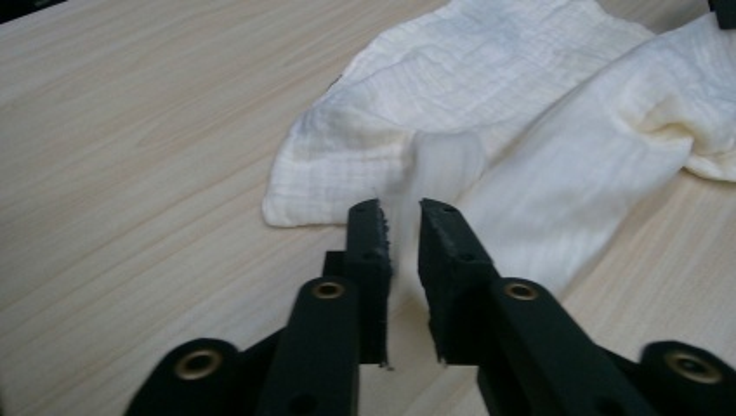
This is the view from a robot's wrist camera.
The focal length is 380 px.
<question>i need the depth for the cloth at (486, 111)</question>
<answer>21.7 cm</answer>
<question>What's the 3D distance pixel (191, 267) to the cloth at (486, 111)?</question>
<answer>17.6 cm</answer>
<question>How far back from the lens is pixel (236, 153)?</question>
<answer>20.4 cm</answer>
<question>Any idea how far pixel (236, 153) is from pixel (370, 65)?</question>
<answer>10.3 cm</answer>
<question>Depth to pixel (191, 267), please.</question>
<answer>17.0 cm</answer>
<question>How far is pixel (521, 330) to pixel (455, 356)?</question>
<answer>2.3 cm</answer>
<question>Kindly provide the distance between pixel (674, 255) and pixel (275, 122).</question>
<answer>20.9 cm</answer>
